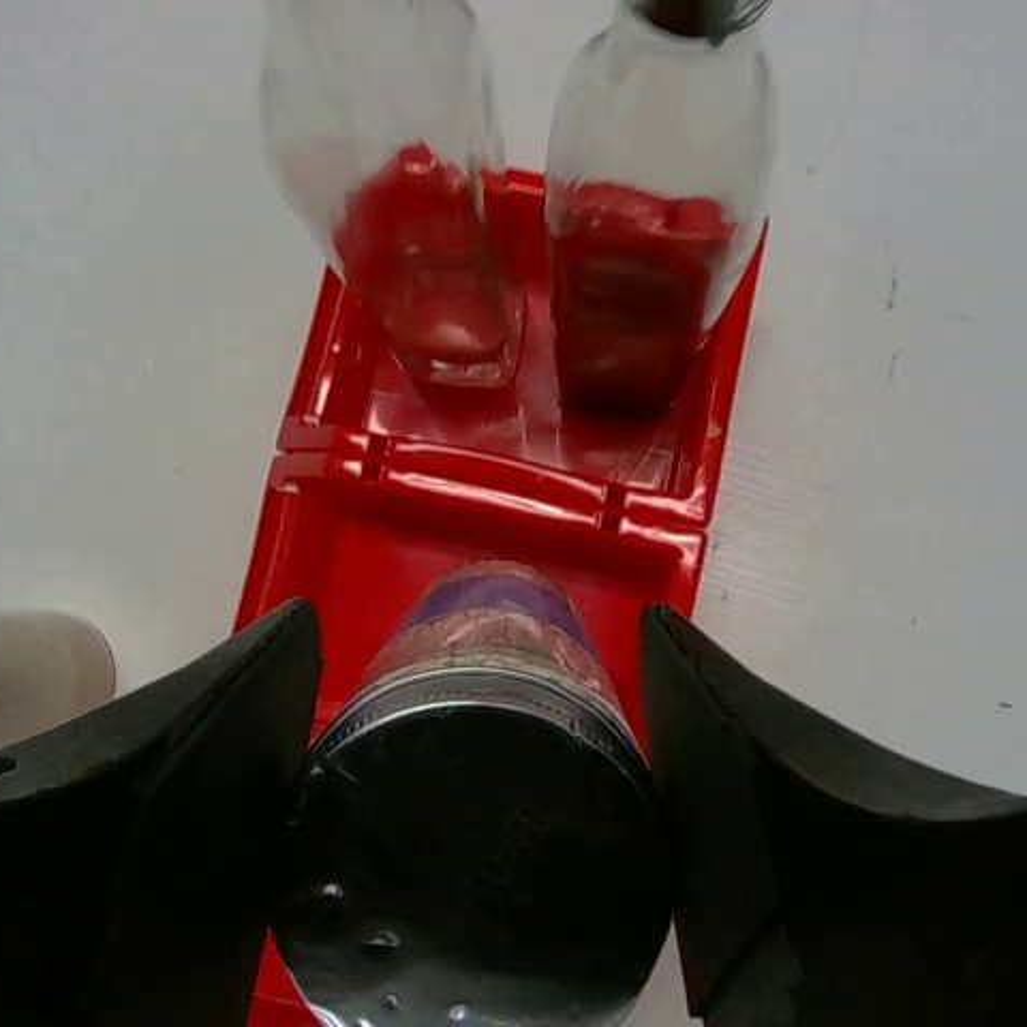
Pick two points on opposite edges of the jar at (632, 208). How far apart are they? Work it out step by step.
Physical size ~ 5.4 cm
Edge pixels: (546, 208), (762, 208)
Size in the image = 762 - 546 = 216 px
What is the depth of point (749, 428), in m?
0.378
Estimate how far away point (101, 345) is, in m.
0.401
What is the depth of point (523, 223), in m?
0.335
